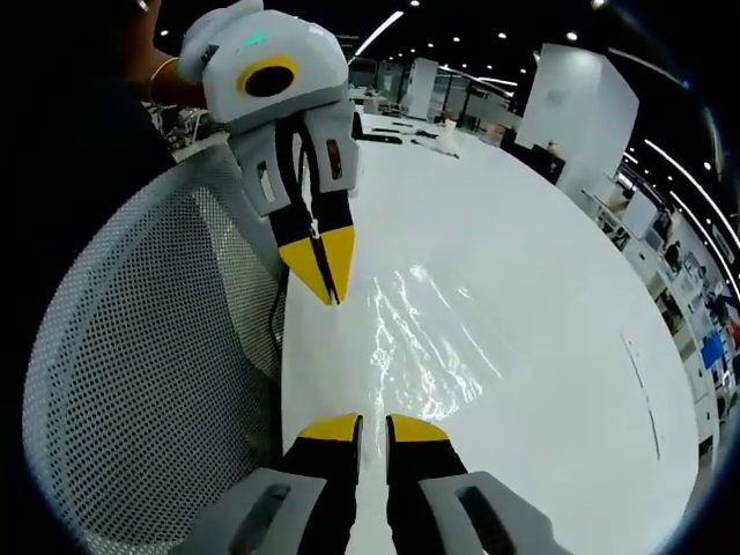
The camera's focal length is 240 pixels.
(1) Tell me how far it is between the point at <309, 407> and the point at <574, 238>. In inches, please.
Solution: 29.7
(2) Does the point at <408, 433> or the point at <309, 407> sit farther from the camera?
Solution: point at <309, 407>
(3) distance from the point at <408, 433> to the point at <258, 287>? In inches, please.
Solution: 8.4
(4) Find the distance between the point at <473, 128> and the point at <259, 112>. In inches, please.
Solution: 249.8
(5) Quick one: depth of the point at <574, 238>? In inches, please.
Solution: 19.9
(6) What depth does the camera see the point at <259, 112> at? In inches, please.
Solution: 3.8
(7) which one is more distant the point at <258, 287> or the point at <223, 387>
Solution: point at <258, 287>
